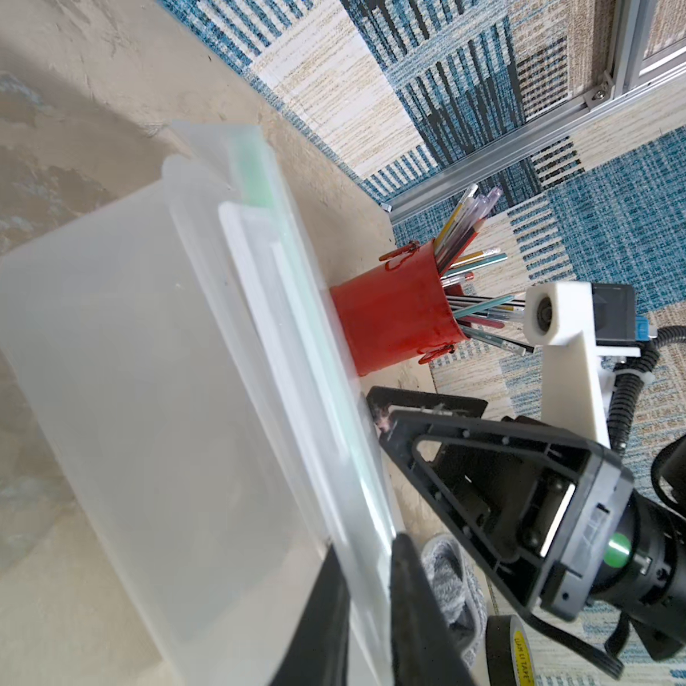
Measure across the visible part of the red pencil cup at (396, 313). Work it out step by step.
Real size: about 8.3 cm
Edges: (379, 265), (412, 356)
Size in pixels = sqrt((412 - 379)^2 + (356 - 265)^2) = 97 px
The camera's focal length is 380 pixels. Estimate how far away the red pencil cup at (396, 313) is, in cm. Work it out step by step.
Distance = focal length * real size / size in pixels = 380 * 8.3 / 97 = 32.5 cm
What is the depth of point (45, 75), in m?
0.191
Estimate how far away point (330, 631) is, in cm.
6.5
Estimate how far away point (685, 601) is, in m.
0.185
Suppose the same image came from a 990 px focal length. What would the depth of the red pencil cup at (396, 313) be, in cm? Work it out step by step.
Distance = focal length * real size / size in pixels = 990 * 8.3 / 97 = 84.7 cm
